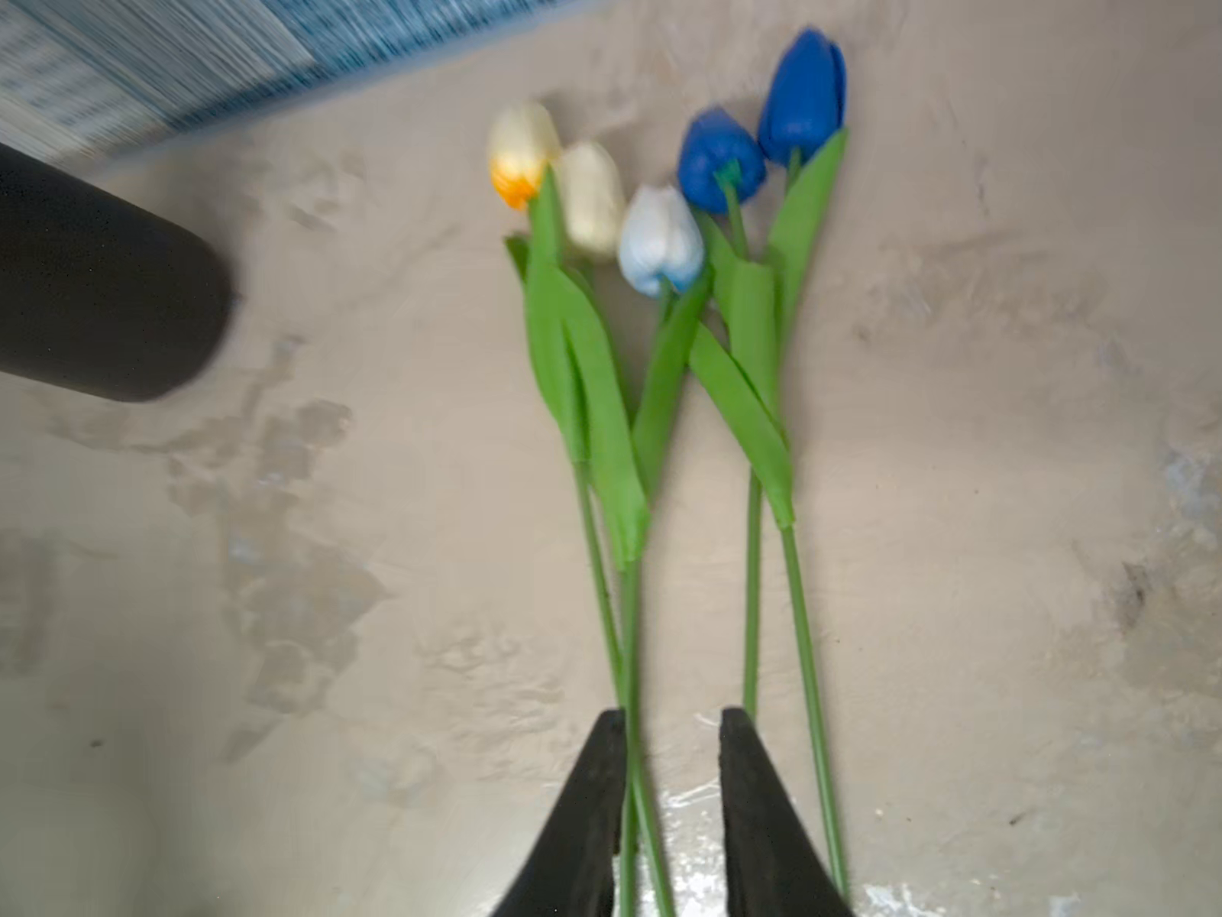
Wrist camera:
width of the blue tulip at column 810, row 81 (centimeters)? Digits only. 3.0
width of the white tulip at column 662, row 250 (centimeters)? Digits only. 3.3
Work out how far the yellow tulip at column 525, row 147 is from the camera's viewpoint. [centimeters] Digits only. 22.5
